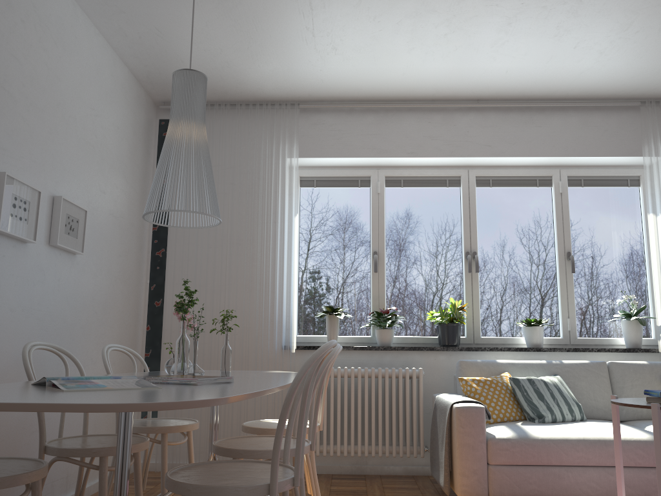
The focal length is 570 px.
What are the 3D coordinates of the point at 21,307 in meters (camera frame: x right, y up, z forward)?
(-1.52, -0.24, 2.82)

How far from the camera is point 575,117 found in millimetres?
4634

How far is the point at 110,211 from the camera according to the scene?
3.86 meters

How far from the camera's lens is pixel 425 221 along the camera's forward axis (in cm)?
480

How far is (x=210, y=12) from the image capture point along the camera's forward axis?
3.47m

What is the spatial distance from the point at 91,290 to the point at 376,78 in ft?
8.20

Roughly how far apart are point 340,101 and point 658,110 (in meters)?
2.52

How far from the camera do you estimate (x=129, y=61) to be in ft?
13.3

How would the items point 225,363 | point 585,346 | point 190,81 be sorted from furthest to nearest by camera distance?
point 585,346, point 225,363, point 190,81

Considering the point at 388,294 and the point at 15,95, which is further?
the point at 388,294

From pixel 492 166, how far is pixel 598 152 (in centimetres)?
82

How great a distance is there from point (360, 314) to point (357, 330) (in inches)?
5.4

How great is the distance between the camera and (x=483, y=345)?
180 inches

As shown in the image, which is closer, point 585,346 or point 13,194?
point 13,194

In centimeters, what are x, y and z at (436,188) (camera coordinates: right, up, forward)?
(89, 58, 484)

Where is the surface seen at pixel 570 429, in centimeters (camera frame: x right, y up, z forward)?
(138, -99, 329)

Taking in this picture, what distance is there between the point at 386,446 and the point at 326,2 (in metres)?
2.95

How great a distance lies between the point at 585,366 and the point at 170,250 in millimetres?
3173

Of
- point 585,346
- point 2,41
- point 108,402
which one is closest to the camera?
point 108,402

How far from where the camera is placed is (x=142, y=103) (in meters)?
4.46

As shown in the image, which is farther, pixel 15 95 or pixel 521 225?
pixel 521 225

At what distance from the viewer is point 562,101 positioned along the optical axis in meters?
4.64

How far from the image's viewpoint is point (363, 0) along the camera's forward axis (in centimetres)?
334
